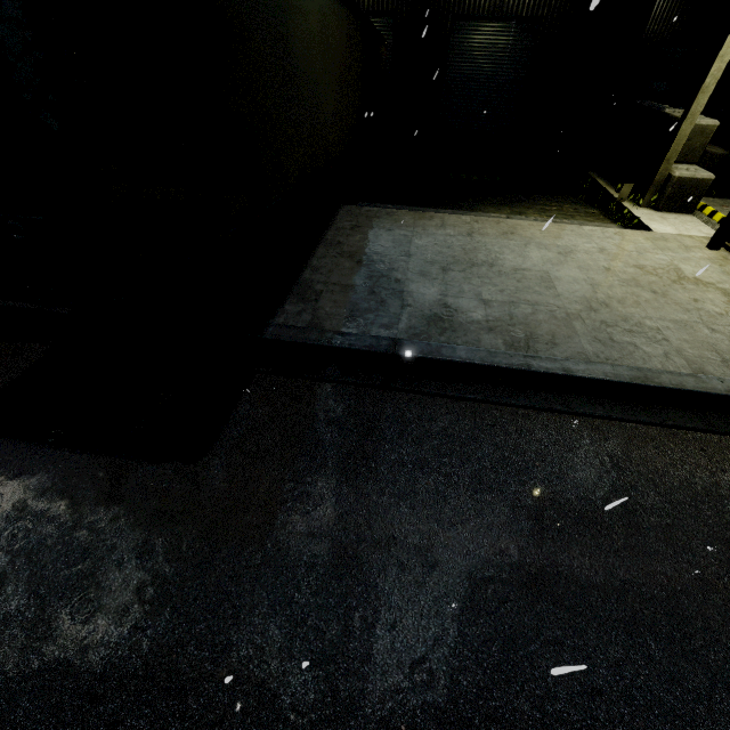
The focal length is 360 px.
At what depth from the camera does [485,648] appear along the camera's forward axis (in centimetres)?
265

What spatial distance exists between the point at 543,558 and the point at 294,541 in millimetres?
2143

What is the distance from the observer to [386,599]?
9.39 ft

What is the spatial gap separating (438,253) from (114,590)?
6550mm

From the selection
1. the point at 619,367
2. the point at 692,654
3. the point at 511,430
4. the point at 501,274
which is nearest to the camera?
the point at 692,654

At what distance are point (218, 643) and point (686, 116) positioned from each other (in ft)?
43.6

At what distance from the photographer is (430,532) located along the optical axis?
10.7 ft

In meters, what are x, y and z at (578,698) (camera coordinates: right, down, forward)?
(1.44, 2.25, 2.46)

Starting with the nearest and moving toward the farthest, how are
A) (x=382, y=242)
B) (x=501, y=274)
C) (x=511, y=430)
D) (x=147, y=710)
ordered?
1. (x=147, y=710)
2. (x=511, y=430)
3. (x=501, y=274)
4. (x=382, y=242)

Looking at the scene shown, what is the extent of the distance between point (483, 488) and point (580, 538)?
0.89 metres

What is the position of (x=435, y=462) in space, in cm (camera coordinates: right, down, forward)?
(73, 102, 380)

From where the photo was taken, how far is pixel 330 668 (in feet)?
8.32

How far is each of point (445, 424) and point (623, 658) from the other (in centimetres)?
231

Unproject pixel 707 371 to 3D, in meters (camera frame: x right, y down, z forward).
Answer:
(4.35, 0.08, 4.63)

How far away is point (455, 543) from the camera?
3.20 metres

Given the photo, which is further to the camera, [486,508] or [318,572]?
[486,508]

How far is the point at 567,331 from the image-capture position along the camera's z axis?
5180mm

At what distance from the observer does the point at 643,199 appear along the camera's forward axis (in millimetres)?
9961

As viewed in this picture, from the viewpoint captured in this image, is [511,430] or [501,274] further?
[501,274]

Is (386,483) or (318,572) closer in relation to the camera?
(318,572)

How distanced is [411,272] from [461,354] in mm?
2271

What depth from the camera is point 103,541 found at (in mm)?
3115

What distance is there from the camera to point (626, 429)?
4.22 metres
